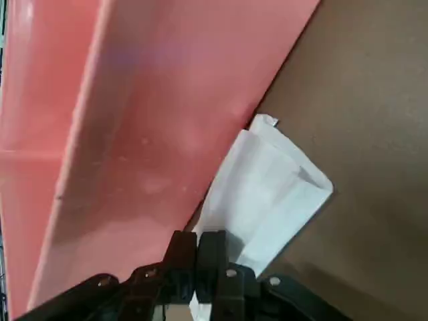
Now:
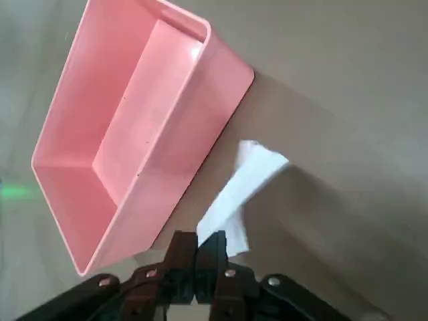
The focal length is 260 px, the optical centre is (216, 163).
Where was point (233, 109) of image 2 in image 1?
[291, 42]
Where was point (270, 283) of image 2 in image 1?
on the gripper
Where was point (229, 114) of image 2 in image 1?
[282, 53]
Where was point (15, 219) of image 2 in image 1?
hidden
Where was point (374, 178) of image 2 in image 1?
out of view
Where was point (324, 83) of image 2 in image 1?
out of view
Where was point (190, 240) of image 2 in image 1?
on the gripper
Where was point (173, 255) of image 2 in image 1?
on the gripper
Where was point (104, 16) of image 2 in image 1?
out of view
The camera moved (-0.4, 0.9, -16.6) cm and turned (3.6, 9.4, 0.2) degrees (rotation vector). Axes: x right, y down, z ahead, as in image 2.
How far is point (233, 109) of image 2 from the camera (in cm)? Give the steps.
Match in image 1: (291, 42)
Lens distortion: small
With the camera's turn undone = (291, 42) rotated by (-3.6, -9.4, -0.2) degrees = (245, 65)
Disparity in y = 65 - 109 = -44 px
Pixels from centre = 65 - 163 = -98 px
Depth = (focal length * move down - pixels from centre * move ahead) / disparity = (260 * 0.9 - (-98) * (-16.6)) / (-44) = (234 - 1626.8) / (-44) = -1392.8 / (-44) = 31.7 cm
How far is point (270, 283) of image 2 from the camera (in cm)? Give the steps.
Match in image 1: it moves with the camera, so can't triangulate
Depth by eye ~ 9.7 cm
